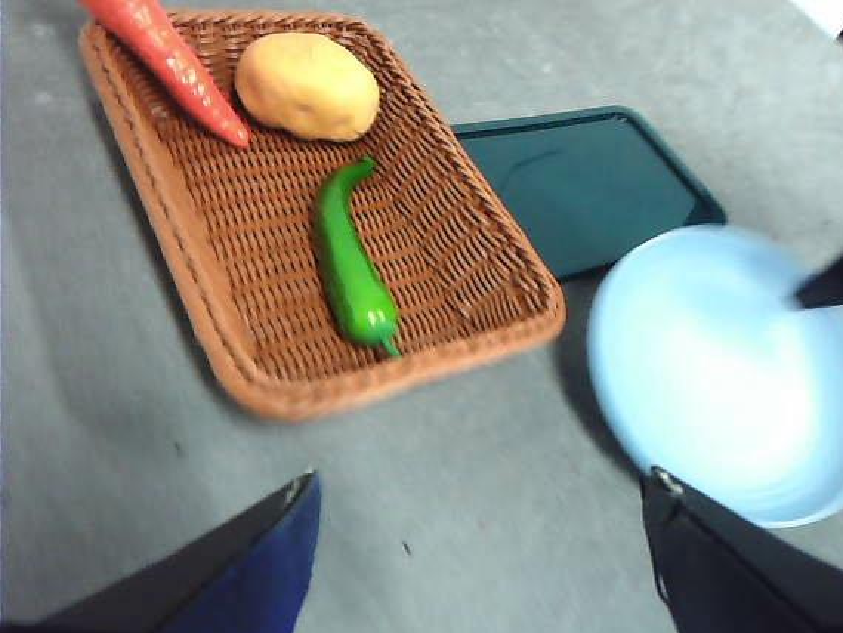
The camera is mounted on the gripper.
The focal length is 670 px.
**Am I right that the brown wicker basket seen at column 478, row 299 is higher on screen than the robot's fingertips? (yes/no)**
yes

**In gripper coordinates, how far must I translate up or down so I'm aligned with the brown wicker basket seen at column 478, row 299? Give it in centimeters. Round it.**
4 centimeters down

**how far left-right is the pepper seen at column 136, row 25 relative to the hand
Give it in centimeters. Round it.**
20 centimeters left

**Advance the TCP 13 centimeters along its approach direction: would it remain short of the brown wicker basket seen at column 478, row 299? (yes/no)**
yes

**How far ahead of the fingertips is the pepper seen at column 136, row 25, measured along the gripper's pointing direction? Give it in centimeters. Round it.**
31 centimeters

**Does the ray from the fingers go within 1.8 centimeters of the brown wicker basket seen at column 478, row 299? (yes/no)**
no

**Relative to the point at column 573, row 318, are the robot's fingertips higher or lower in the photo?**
lower

